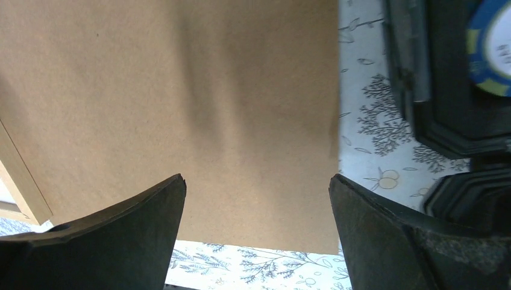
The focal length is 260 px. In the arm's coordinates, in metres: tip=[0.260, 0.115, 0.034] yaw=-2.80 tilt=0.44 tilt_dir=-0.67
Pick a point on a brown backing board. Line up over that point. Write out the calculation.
Brown backing board: pixel (156, 89)
Where the gripper would land: (268, 153)
Gap right in the image: about -0.075 m
Gap up in the image: about 0.039 m
Image right, in the arm's axes = (cos(yaw), sin(yaw)) = (cos(-2.80), sin(-2.80)) = (-0.942, -0.335)
Image up, in the arm's axes = (-sin(yaw), cos(yaw)) = (0.335, -0.942)
Move = gap right * image right + gap up * image up = -0.075 * (-0.942, -0.335) + 0.039 * (0.335, -0.942) = (0.084, -0.012) m
Goal = tip + move = (0.260, 0.115) + (0.084, -0.012) = (0.344, 0.103) m
Distance to move = sqrt(0.084^2 + (-0.012)^2) = 0.085 m
Already lined up (within 0.02 m)? 0.085 >= 0.02, so no
